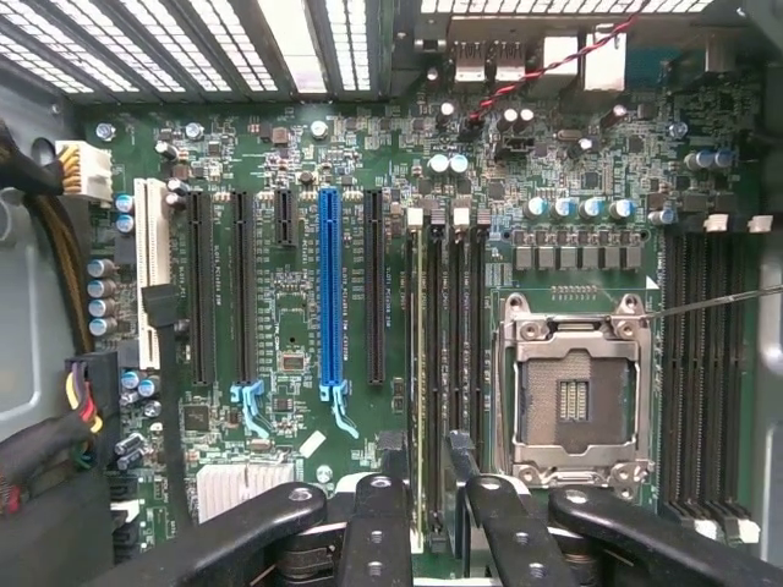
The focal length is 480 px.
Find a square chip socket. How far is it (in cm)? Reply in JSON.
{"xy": [575, 409], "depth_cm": 23.6}
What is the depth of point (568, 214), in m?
0.231
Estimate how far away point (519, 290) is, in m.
0.233
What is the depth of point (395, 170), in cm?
23.0
